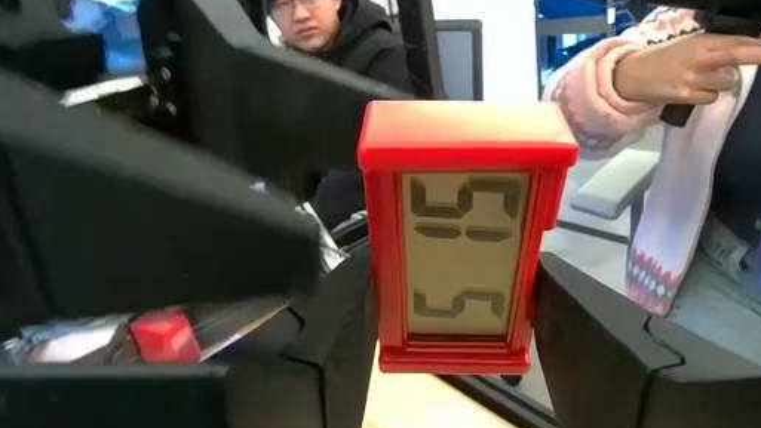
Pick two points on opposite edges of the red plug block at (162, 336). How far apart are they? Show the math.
True size ≈ 5.3 cm
Opposite edges: (132, 336), (195, 336)
Size in the image = 195 - 132 = 63 px
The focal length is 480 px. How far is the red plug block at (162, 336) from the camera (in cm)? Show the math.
Distance = focal length × true size / size in the image = 480 × 5.3 / 63 = 40.4 cm
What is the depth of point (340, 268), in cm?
9.3
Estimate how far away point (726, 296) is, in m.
0.81
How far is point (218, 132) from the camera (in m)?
0.14
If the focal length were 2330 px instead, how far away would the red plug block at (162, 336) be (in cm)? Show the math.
Distance = focal length × true size / size in the image = 2330 × 5.3 / 63 = 196.0 cm
